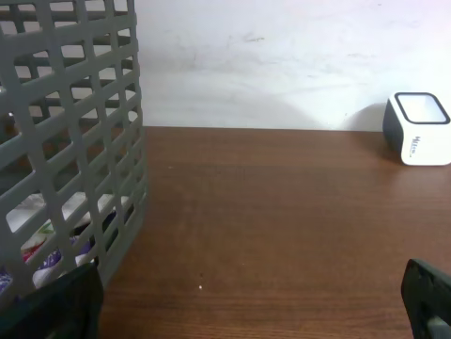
> How far are you from the grey basket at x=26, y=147? Measure from the fingertips. No need to be exact. Use a full sentence.
The grey basket is located 0.14m from the end effector's fingertips.
